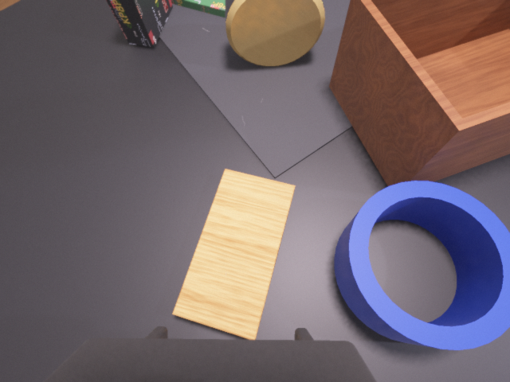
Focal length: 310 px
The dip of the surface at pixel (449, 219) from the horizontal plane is 90°.
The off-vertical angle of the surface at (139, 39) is 0°.
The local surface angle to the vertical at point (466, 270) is 0°.
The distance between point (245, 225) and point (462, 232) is 5.8 inches.
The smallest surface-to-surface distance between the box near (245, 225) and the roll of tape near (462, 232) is 1.6 inches.
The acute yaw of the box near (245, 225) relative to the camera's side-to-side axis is 74°.
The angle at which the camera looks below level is 67°.
